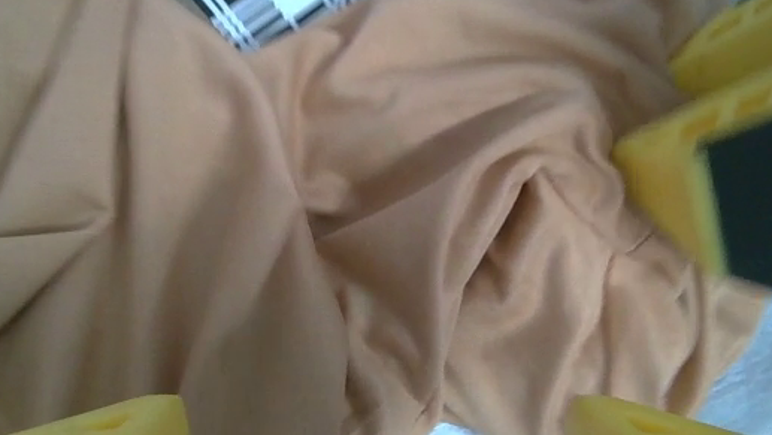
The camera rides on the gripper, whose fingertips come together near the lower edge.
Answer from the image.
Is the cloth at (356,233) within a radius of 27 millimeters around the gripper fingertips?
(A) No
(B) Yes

A

